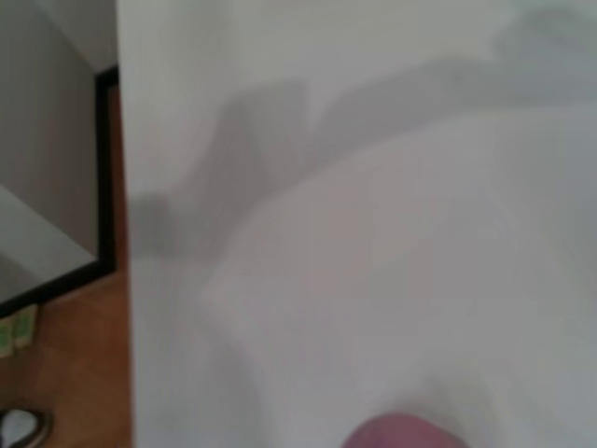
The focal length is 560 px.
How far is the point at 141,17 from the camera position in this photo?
0.609 m

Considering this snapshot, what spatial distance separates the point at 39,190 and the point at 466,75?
1142 mm

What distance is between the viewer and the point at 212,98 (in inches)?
19.77

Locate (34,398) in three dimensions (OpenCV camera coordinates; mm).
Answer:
(-629, 403, 1330)

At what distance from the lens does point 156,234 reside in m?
0.445

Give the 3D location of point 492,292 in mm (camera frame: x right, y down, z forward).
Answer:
(110, 39, 332)

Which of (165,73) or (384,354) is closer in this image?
(384,354)

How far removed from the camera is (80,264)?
143.7 cm

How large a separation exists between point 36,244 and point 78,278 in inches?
6.44

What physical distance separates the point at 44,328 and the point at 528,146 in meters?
1.367

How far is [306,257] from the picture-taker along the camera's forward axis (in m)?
0.388

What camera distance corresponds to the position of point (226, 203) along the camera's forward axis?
1.432 feet

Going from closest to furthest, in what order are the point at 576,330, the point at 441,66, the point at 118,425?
the point at 576,330 < the point at 441,66 < the point at 118,425

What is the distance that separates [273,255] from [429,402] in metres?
0.145

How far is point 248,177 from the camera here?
442mm

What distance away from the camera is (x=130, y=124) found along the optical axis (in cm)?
52.4

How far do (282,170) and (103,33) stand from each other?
1.479m

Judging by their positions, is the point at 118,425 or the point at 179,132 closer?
the point at 179,132

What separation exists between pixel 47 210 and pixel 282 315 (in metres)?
1.102

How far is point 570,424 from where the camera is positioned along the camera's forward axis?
0.287m

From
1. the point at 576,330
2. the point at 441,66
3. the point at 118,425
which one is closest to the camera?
the point at 576,330

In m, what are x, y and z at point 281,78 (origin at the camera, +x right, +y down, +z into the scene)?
(-0.020, -0.125, 0.484)

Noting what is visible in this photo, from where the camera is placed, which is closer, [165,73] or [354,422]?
[354,422]
